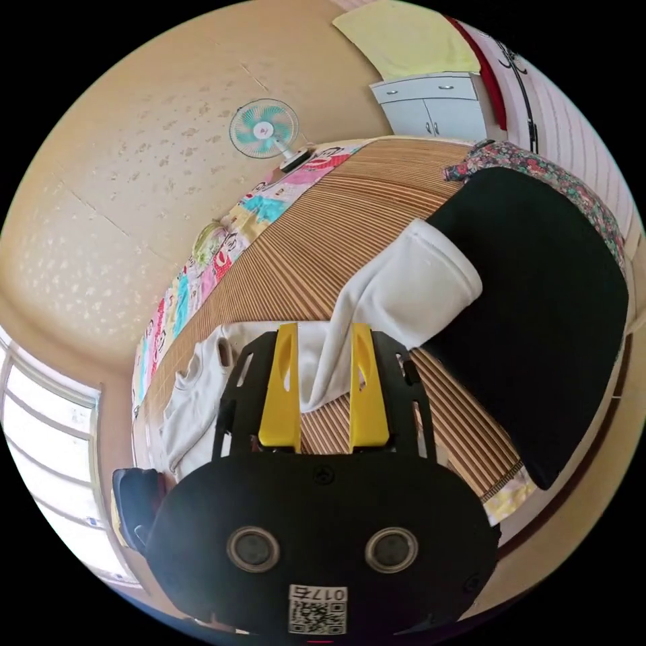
Operator: distance from camera to pixel (474, 377)?
Robot: 136 millimetres
Operator: distance from camera to pixel (352, 184)?
Robot: 447 millimetres
Operator: distance from camera to pixel (200, 362)?
Robot: 451 millimetres
Operator: distance from camera to pixel (290, 202)?
Robot: 613 millimetres
Operator: distance from camera to pixel (194, 408)?
Robot: 385 millimetres
